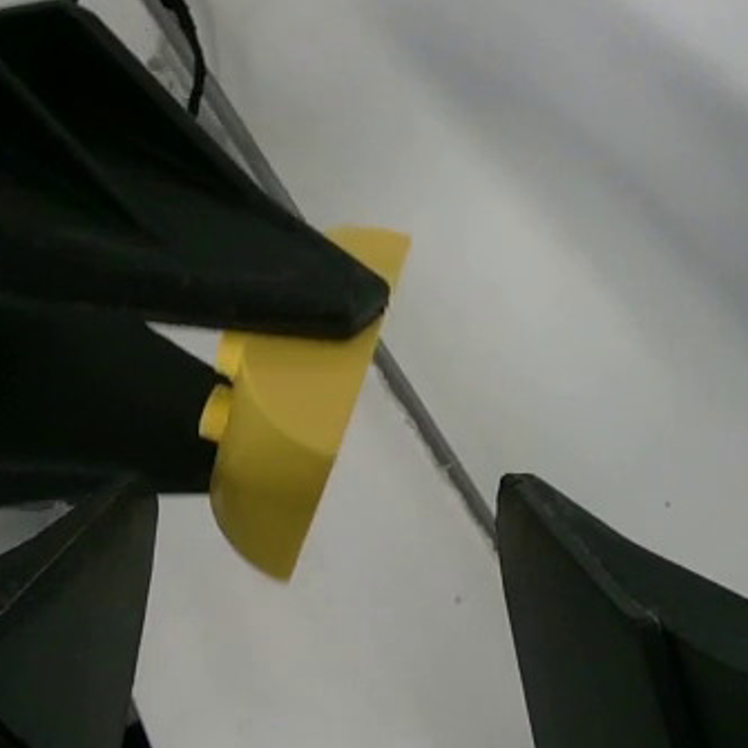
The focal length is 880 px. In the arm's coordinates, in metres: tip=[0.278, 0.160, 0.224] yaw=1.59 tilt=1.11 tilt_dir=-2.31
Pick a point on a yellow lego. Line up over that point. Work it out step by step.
Yellow lego: at (291, 429)
Spot straight below the gripper: (323, 495)
Gap right in the picture ≈ 0.015 m, after correcting for the viewing angle (in raw pixels, the point is left of the landing spot)
Gap up in the picture ≈ 0.018 m
Picture right, in the arm's axes = (cos(yaw), sin(yaw)) = (cos(1.59), sin(1.59)) = (-0.019, 1.000)
Picture up, in the arm's axes = (-sin(yaw), cos(yaw)) = (-1.000, -0.019)
Move = gap right * picture right + gap up * picture up = 0.015 * (-0.019, 1.000) + 0.018 * (-1.000, -0.019) = (-0.018, 0.015) m
Goal = tip + move = (0.278, 0.160) + (-0.018, 0.015) = (0.260, 0.175) m
Distance to move = sqrt((-0.018)^2 + 0.015^2) = 0.023 m
Already lined up (within 0.02 m)? 0.023 >= 0.02, so no
